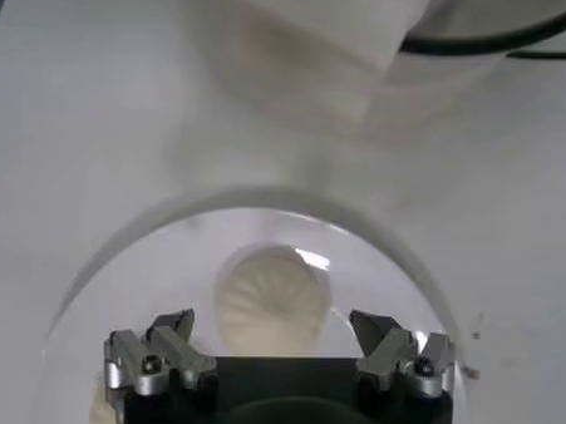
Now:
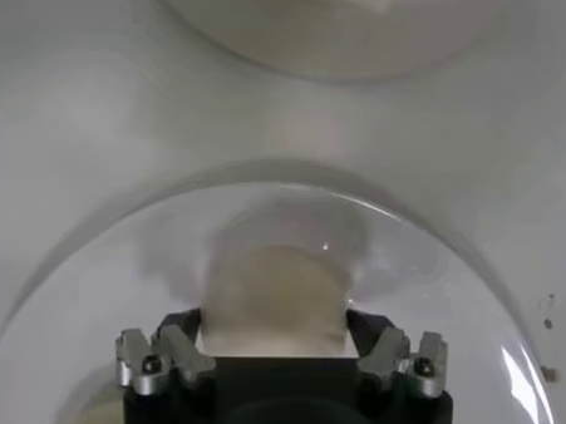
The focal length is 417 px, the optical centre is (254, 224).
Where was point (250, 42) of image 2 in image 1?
[264, 95]
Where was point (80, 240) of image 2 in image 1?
[121, 241]
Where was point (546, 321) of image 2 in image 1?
[475, 334]
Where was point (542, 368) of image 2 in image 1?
[466, 368]
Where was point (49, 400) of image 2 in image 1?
[92, 361]
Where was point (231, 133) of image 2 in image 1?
[244, 167]
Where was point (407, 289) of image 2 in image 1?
[369, 299]
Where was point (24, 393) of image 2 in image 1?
[74, 353]
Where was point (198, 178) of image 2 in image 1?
[216, 200]
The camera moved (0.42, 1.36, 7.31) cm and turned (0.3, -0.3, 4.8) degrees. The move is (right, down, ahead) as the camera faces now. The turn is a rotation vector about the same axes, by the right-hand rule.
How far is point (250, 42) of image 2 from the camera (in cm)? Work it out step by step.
Match in image 1: (264, 95)
Lens distortion: small
Corrected for the turn = (264, 95) rotated by (-0.3, 0.3, -4.8) degrees = (255, 97)
Parallax in y = 97 - 42 = 55 px
Pixels from centre = 97 - 224 = -127 px
Depth = (focal length * move down - pixels from centre * move ahead) / parallax = (417 * 1.36 - (-127) * 7.31) / 55 = (567.12 - (-928.37)) / 55 = 1495.49 / 55 = 27.2 cm
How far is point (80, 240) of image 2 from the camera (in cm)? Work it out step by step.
Match in image 1: (121, 241)
Lens distortion: small
Corrected for the turn = (121, 241) rotated by (-0.3, 0.3, -4.8) degrees = (125, 254)
Parallax in x = 125 - 80 = 45 px
Pixels from centre = 125 - 254 = -129 px
Depth = (focal length * move right - pixels from centre * move ahead) / parallax = (417 * 0.42 - (-129) * 7.31) / 45 = (175.14 - (-942.99)) / 45 = 1118.13 / 45 = 24.8 cm
